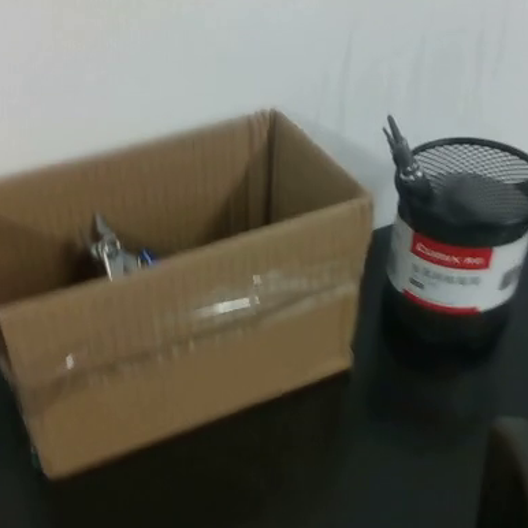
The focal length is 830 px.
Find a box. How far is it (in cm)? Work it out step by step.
Position in the image: (200, 350)
Edges: (137, 147), (231, 411)
Size in pixels = sqrt((231 - 137)**2 + (411 - 147)**2) = 280 px
Actual size ~ 16.7 cm
Distance from the camera = focal length * actual size / size in pixels = 830 * 16.7 / 280 = 49.5 cm
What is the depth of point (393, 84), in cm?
56.8
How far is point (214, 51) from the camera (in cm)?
49.1
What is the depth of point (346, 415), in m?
0.504
